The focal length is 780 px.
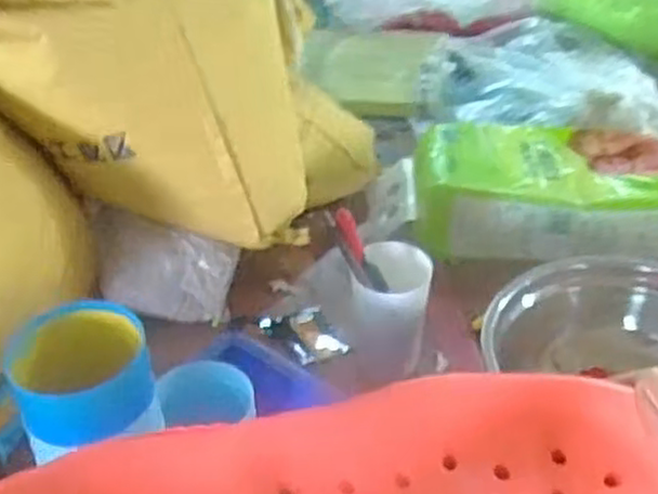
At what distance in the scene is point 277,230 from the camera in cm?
70.3

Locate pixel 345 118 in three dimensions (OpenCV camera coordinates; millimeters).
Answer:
(19, -146, 891)

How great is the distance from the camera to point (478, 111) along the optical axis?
39.35 inches

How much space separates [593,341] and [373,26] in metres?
0.798

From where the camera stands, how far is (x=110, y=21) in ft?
1.956

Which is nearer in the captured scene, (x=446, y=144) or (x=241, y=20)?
(x=241, y=20)

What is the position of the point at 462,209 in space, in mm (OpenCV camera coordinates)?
(127, -35, 739)

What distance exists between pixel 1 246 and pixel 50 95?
13.1 cm

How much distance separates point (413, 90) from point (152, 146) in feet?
1.611

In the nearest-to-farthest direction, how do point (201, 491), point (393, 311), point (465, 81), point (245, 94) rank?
point (201, 491), point (393, 311), point (245, 94), point (465, 81)

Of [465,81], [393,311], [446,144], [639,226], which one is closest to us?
[393,311]

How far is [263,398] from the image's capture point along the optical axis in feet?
1.685

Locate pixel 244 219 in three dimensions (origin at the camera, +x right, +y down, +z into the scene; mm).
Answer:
(-72, -24, 671)

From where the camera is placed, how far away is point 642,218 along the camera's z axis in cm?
73.1

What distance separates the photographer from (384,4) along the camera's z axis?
123.5 cm

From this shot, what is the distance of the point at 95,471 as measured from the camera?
298 millimetres

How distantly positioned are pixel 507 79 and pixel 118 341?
760 millimetres

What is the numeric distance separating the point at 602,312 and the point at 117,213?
1.358 feet

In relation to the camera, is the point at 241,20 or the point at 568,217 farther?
the point at 568,217

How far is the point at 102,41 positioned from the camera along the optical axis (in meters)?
0.598

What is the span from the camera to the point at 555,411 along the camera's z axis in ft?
1.063

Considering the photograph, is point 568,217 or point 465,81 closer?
point 568,217

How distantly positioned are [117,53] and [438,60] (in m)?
0.569
